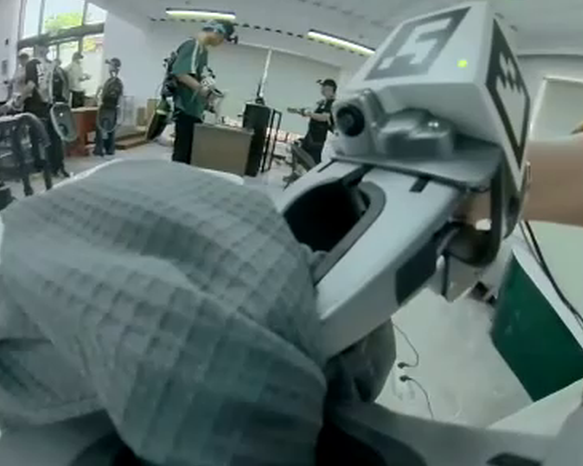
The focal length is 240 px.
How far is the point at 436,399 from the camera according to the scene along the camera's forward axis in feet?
3.187

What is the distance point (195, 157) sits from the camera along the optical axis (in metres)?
1.855

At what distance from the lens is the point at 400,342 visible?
4.163 ft

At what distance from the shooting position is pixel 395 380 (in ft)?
3.338

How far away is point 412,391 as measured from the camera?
98.2 centimetres

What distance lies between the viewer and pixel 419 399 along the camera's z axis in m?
0.949
